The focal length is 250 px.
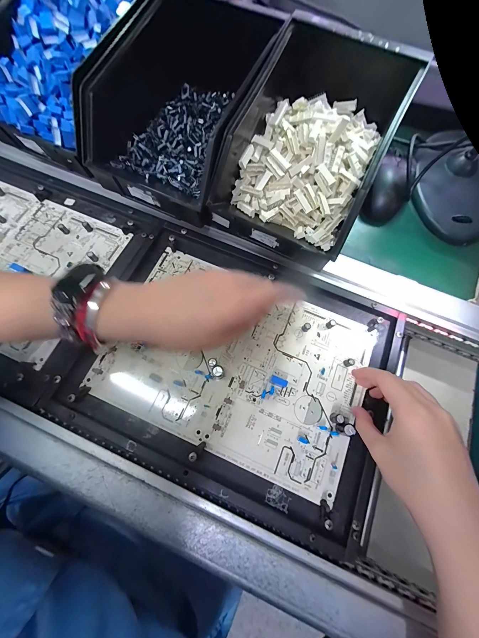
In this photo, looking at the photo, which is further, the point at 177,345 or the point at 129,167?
the point at 129,167

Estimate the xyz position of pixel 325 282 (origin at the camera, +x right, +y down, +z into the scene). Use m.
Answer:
(0.111, -0.047, 0.321)

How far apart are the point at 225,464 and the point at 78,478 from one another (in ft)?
0.452

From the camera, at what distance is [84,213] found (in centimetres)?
35.1

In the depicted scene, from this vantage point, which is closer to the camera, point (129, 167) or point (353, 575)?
point (353, 575)

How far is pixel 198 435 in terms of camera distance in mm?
259

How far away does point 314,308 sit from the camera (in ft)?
1.015

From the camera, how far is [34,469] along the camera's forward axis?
0.235 meters

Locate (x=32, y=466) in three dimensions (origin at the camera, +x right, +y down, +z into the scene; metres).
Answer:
(-0.196, 0.140, 0.236)

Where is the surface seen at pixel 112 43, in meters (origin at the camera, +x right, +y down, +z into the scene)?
(-0.134, -0.290, 0.262)

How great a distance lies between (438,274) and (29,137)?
53.9 centimetres

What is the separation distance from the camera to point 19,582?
180 mm

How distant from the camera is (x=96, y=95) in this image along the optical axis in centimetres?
26.1

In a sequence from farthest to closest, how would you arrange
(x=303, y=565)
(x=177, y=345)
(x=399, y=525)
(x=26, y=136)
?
(x=399, y=525)
(x=26, y=136)
(x=303, y=565)
(x=177, y=345)

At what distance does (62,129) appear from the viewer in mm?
294

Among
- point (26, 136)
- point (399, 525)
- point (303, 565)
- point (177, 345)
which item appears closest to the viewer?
point (177, 345)

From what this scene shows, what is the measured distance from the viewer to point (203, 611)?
0.322 meters

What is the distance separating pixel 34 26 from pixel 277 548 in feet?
2.049

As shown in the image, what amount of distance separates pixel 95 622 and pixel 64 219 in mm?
416

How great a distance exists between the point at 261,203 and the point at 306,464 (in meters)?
0.287

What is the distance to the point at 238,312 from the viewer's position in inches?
7.51

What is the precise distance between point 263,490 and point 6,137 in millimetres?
520

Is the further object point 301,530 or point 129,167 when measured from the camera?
point 129,167
